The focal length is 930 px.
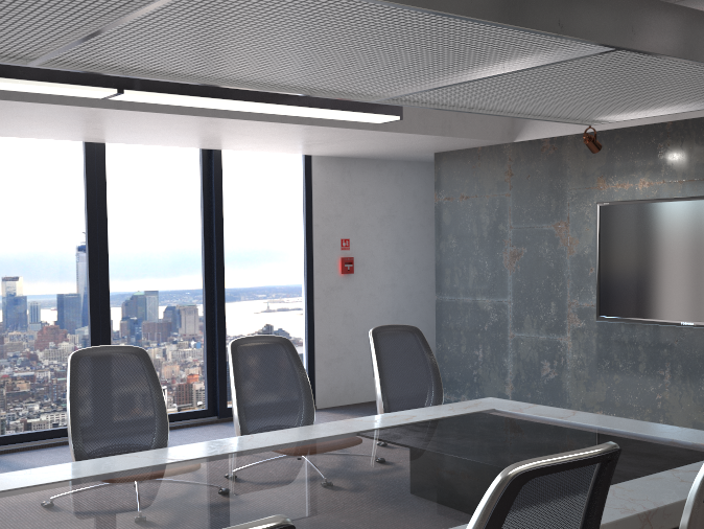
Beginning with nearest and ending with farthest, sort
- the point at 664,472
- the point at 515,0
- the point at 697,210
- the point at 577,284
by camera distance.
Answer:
the point at 515,0 → the point at 664,472 → the point at 697,210 → the point at 577,284

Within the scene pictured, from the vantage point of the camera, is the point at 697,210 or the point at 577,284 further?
the point at 577,284

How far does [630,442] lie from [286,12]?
2.47 meters

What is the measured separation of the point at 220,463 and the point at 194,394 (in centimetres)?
494

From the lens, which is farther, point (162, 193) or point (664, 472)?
point (162, 193)

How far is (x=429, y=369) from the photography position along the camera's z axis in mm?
5446

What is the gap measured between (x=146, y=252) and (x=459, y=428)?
455 cm

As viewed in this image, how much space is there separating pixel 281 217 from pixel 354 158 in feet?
3.61

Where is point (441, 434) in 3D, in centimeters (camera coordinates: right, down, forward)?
(41, 79, 431)

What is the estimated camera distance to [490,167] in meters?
8.61

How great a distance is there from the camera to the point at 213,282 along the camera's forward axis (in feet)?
28.4

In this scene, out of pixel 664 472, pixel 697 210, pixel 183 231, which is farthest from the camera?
pixel 183 231

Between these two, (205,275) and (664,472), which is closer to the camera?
(664,472)

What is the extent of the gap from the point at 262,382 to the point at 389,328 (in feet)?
3.32

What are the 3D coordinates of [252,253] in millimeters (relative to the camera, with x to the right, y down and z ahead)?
(-962, -104, 8892)

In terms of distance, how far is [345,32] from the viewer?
120 inches

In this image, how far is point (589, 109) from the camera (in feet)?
16.1

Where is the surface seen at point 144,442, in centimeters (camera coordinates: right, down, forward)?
(-99, 85, 433)

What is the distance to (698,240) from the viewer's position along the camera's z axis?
22.7ft

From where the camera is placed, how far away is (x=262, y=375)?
4724 millimetres

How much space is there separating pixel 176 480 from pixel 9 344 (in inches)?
179

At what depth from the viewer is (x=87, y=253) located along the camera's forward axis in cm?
789

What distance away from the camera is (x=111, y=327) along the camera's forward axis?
803 centimetres
